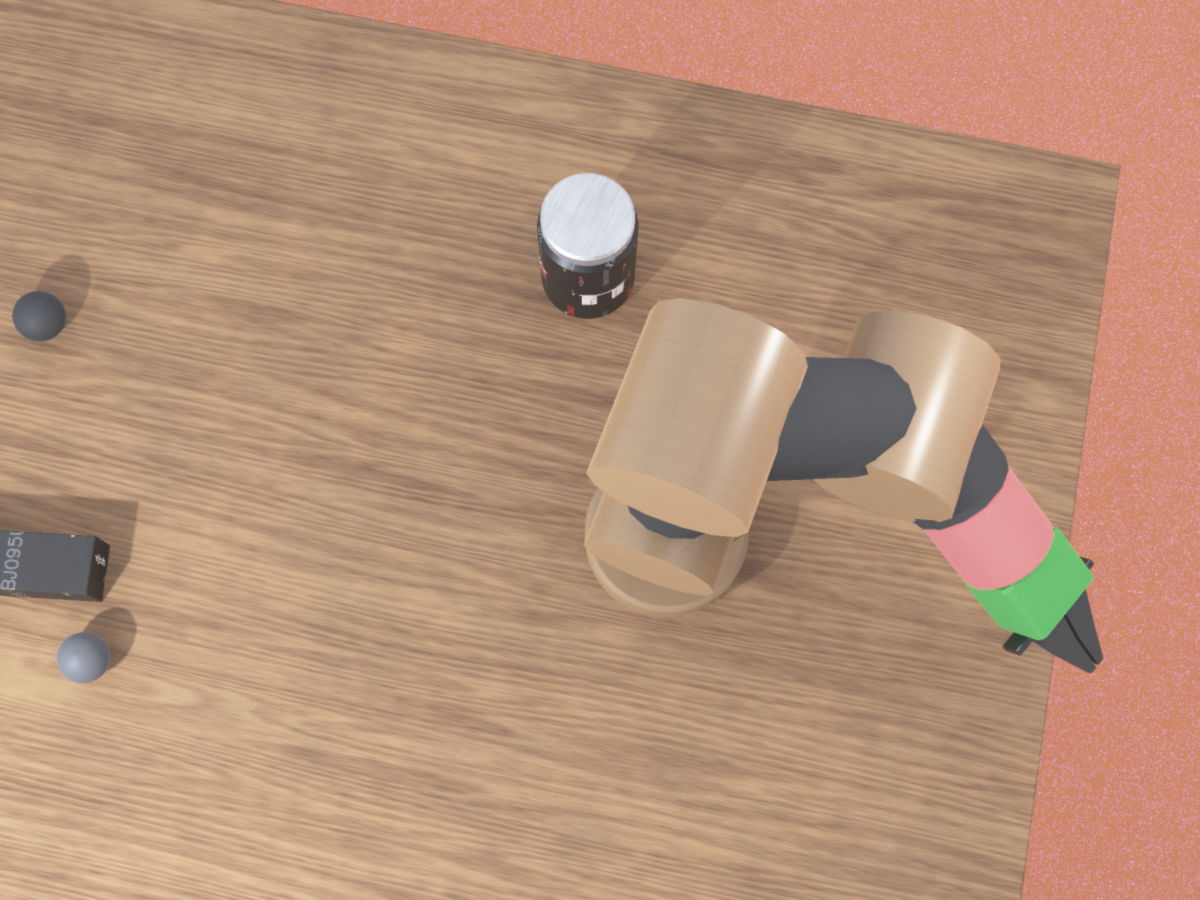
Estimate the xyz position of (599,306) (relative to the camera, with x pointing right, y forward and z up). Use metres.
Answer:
(0.000, 1.272, 0.120)

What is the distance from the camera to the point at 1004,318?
4.287 feet

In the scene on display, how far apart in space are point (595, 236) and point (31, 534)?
20.01 inches

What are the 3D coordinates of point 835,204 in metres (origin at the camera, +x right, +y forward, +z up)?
(0.207, 1.333, 0.215)

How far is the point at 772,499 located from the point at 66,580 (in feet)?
1.879

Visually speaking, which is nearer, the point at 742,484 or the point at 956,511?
the point at 742,484

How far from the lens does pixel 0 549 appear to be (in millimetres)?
1210

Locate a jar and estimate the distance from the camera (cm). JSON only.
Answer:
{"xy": [587, 245], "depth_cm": 118.0}

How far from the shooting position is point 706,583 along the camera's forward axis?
1.080 m

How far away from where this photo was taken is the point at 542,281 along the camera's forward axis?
1.294 meters

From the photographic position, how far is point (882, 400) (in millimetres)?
954

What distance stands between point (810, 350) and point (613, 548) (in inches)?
12.36

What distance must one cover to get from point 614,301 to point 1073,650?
0.461m

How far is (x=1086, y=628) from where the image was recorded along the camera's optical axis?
110.8 centimetres

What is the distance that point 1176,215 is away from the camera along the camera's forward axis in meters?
2.318

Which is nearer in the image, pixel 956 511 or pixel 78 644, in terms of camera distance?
pixel 956 511

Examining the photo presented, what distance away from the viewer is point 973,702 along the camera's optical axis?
1222 millimetres

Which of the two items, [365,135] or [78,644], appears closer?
[78,644]
